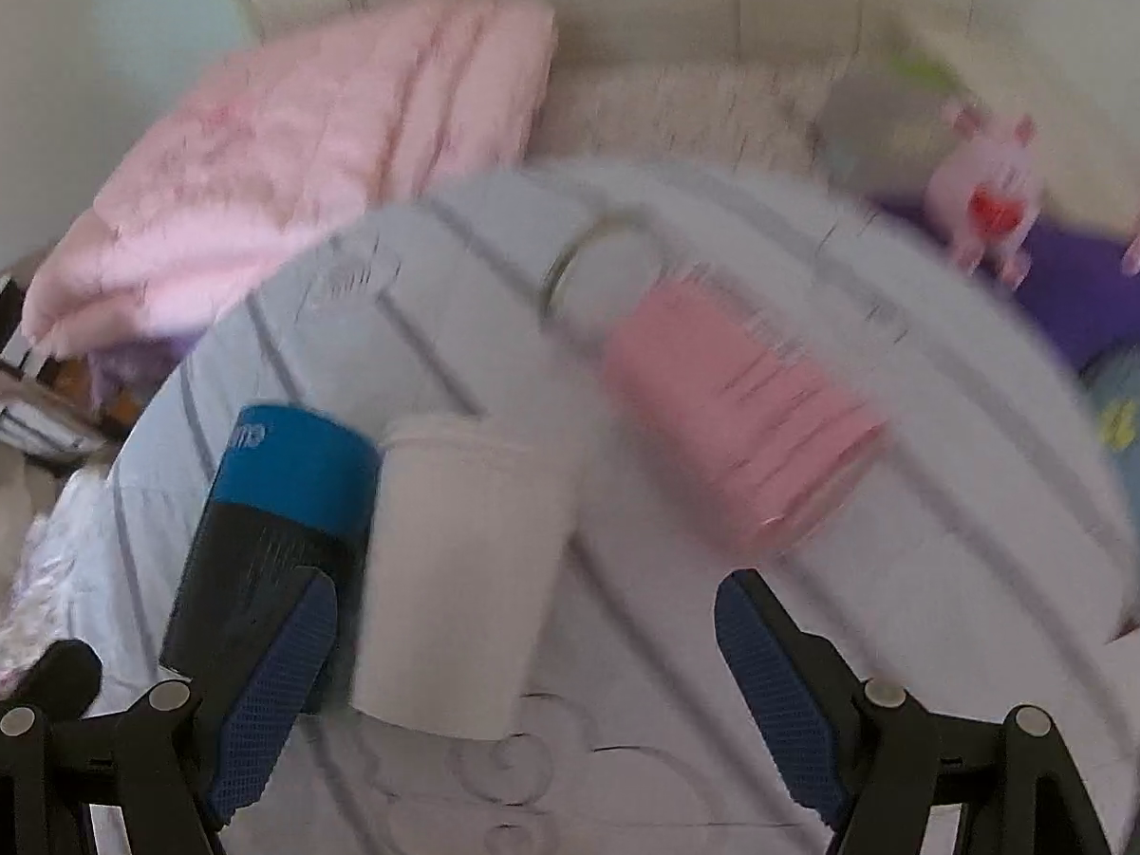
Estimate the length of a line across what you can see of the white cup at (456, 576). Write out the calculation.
Physical span ≈ 5.7 cm
Endpoints: (366, 562), (553, 592)
Span in pixels = √((553 - 366)² + (592 - 562)²) = 189 px
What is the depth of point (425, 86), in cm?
89.9
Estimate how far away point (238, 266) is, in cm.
75.9
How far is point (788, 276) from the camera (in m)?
0.26
